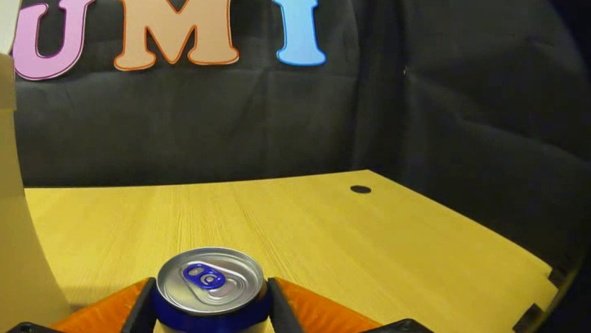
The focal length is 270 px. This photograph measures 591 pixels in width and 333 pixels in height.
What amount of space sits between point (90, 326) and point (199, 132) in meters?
0.63

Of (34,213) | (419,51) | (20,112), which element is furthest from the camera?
(419,51)

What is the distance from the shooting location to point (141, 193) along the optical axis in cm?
50.8

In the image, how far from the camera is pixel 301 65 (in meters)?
0.69

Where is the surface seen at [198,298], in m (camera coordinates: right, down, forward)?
(-0.039, 0.069, 0.098)

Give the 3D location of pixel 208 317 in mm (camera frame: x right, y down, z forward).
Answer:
(-32, 77, 92)

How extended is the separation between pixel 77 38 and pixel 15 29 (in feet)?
0.81

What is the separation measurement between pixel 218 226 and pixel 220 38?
534 millimetres

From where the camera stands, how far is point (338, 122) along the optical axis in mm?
771

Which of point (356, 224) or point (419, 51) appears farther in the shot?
point (419, 51)

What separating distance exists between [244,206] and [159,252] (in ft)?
0.72

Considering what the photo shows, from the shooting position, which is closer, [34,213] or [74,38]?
[34,213]

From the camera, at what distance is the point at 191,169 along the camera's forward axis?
664mm

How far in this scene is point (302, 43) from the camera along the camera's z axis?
2.177 feet

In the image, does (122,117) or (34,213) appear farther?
(122,117)

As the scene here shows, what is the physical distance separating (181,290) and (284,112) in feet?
2.16

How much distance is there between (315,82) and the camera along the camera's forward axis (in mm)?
715

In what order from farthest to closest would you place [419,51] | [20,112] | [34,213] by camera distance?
[419,51]
[20,112]
[34,213]

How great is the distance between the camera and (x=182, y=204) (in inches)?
18.99

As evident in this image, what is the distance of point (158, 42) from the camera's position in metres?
0.52

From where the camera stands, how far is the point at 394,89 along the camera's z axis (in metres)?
0.72

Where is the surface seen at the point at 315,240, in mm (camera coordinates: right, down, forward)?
(37, 130, 391)

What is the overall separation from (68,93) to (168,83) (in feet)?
0.94
